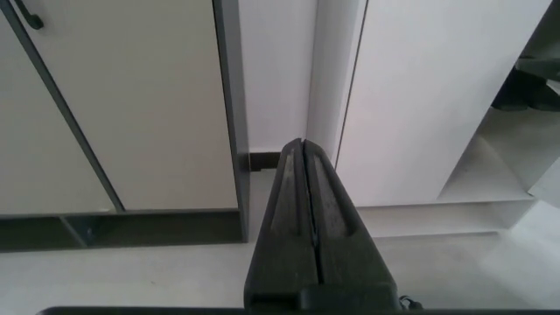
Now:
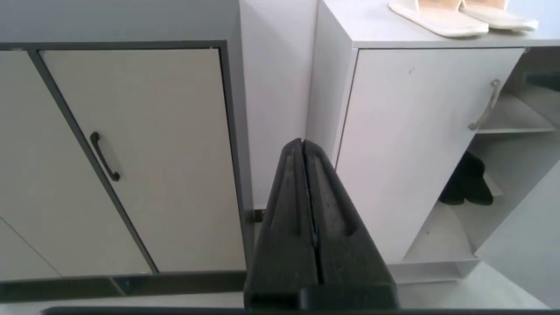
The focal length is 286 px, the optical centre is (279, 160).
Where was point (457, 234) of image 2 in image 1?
[502, 172]
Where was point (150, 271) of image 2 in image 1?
[113, 209]
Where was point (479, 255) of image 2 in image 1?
[536, 193]
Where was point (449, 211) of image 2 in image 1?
[487, 147]
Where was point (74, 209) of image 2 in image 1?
out of view
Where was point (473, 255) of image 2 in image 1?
[527, 193]
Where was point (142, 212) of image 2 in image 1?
[90, 102]
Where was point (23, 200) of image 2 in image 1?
out of view
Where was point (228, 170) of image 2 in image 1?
[208, 21]
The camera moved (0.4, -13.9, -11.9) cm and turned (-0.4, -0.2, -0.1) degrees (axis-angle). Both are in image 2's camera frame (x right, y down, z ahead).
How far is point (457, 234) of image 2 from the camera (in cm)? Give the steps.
Match in image 1: (502, 172)
Lens distortion: small
Without the rotation = (502, 172) rotated by (0.4, 0.2, 0.1) degrees = (504, 170)
Disparity in y = 170 − 234 = -64 px
Pixels from centre = 170 − 160 = 10 px
Depth = (focal length × move down − pixels from centre × move ahead) / disparity = (286 × (-13.9) − 10 × (-11.9)) / (-64) = (-3975.4 − (-119)) / (-64) = -3856.4 / (-64) = 60.3 cm
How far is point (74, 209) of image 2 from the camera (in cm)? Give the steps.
Match in image 1: out of view, so can't triangulate
Depth ≈ 40.3 cm
